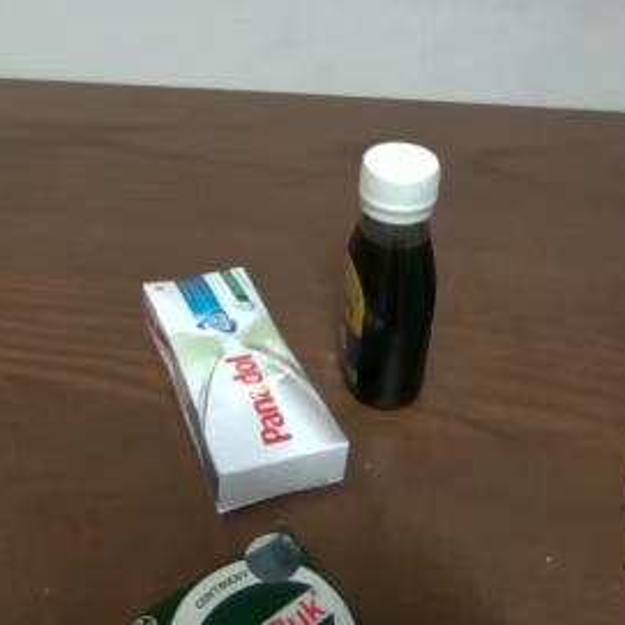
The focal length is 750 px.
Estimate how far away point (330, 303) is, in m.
0.39
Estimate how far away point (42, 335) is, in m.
0.36
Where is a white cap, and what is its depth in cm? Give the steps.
Position in the image: (402, 167)
Edge pixels: (400, 144), (400, 224)
Size in the image = 224 - 144 = 80 px
Real size ~ 3.1 cm
Distance from the camera = focal length * real size / size in the image = 750 * 3.1 / 80 = 29.1 cm
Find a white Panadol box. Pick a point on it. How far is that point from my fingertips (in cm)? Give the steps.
Where the fingertips would meet: at (250, 477), depth ~ 9.5 cm
White Panadol box: at (264, 430), depth ~ 27.6 cm
Forward = object depth - fingertip depth = 27.6 - 9.5 = 18.1 cm
Right of the fingertips ~ 0.3 cm
Down from the fingertips ~ 4.7 cm
Straight-line distance = sqrt(forward**2 + right**2 + down**2) = sqrt(18.1**2 + 0.3**2 + 4.7**2) = 18.7 cm
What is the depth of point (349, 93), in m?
0.60
